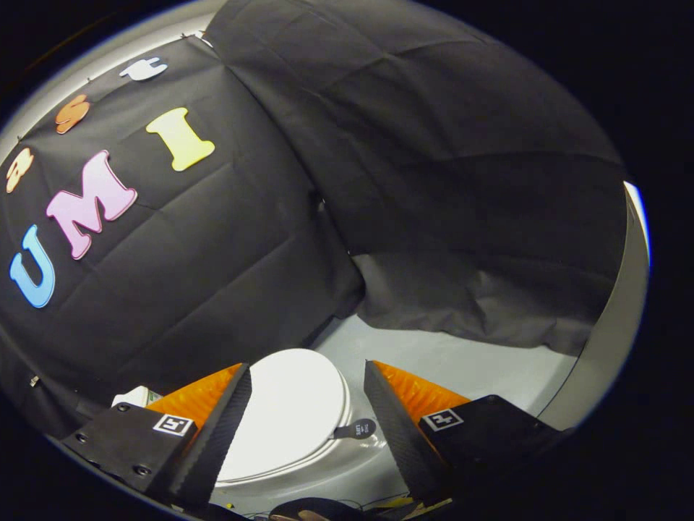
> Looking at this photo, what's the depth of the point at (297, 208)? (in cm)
About 79.8 centimeters.
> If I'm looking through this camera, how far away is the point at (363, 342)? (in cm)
About 83.3 centimeters.
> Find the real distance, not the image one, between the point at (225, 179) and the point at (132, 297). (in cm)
About 54.3 centimeters.
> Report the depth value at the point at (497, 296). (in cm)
About 60.9 centimeters.
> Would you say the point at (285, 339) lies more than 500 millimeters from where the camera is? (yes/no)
Yes.
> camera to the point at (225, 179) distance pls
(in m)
About 0.641 meters.
